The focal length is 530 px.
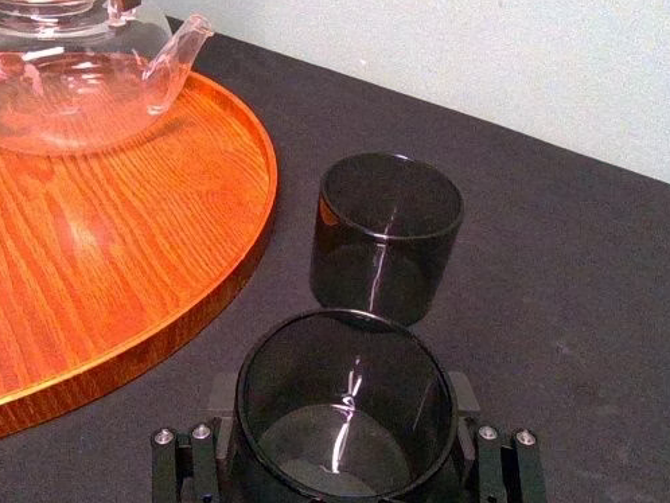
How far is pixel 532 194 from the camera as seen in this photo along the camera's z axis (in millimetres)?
350

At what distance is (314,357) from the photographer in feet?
0.63

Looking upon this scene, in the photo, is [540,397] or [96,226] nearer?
[540,397]

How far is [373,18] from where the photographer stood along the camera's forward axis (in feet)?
1.43

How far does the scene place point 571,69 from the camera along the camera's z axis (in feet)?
1.25

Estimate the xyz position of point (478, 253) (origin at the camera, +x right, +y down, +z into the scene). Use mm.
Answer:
(80, 1, 299)

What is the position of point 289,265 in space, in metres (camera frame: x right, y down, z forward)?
(-0.024, 0.007, 0.276)

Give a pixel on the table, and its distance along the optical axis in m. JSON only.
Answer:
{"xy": [642, 305], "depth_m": 0.281}

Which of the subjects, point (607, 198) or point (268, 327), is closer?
point (268, 327)

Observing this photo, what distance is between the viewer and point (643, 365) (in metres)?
0.25

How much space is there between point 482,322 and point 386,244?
77 mm

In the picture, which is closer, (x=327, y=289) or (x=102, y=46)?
(x=327, y=289)

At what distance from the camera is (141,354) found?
0.21m

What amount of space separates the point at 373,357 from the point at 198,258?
4.61 inches

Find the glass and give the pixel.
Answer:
(346, 402)

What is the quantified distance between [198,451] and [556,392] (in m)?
0.16

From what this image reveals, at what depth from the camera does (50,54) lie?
282 millimetres

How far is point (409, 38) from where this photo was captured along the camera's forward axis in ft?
1.40

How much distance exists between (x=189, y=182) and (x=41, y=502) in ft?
0.61
